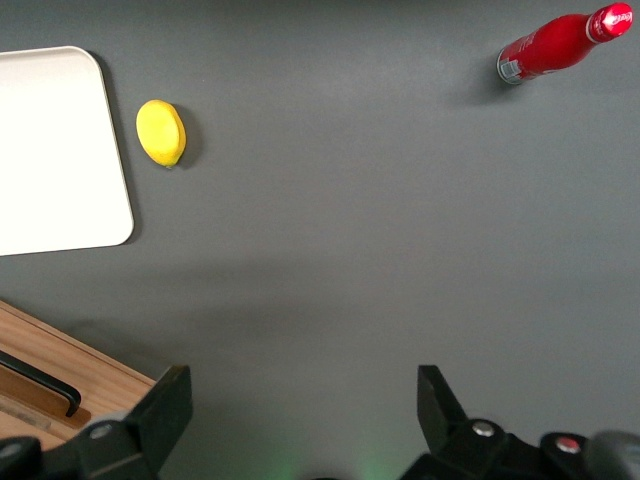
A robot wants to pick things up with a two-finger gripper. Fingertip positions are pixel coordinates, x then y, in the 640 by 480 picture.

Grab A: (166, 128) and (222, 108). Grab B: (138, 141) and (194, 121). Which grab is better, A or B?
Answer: B

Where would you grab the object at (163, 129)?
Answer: [[145, 156], [189, 110]]

